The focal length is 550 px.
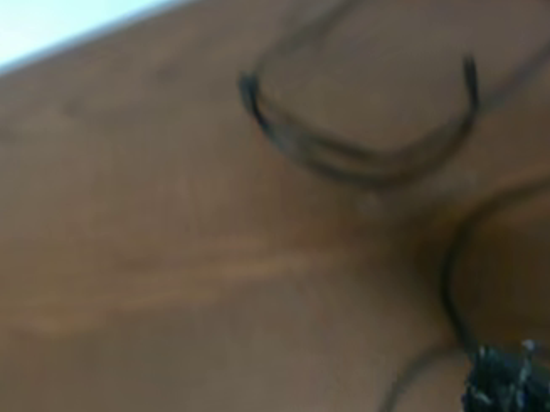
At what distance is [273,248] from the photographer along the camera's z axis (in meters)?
0.42

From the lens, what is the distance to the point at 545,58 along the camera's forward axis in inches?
17.75

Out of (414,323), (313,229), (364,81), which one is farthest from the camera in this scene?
(364,81)

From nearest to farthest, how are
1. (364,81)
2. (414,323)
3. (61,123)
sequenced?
1. (414,323)
2. (364,81)
3. (61,123)

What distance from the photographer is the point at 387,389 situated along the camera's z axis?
0.36 metres

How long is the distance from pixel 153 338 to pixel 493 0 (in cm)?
39.1

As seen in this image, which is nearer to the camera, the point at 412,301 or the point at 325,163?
the point at 412,301

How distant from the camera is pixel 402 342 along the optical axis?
0.37 m

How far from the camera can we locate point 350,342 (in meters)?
0.38

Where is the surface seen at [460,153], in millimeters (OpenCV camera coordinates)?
(132, -38, 427)

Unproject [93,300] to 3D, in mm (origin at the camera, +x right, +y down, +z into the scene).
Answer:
(-150, 78, 434)

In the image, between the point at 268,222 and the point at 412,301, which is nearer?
the point at 412,301

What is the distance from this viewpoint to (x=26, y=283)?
45.8 cm

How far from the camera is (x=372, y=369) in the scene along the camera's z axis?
1.201ft

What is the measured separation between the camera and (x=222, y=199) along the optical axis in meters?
0.46

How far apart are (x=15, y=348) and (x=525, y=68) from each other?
18.16 inches

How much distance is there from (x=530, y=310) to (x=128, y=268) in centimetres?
28.7

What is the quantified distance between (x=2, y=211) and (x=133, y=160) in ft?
0.48

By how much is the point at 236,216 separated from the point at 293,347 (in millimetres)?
116

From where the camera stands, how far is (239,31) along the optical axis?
1.787ft

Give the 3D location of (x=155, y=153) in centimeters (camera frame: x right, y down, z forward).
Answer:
(-11.1, -4.8, 49.5)

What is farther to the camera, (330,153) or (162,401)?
(330,153)

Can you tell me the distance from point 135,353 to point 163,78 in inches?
10.92
